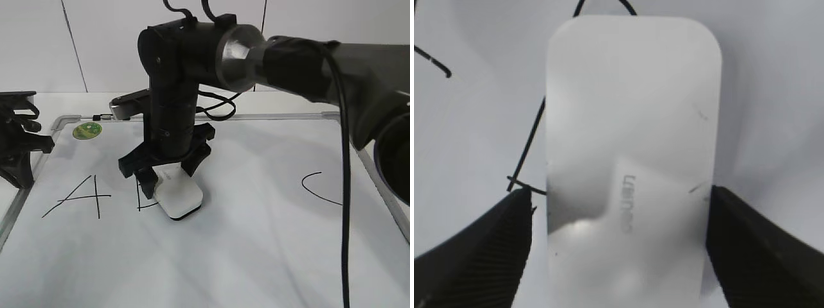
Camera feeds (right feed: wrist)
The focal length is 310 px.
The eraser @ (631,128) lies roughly 3.3 centimetres from the fingertips.
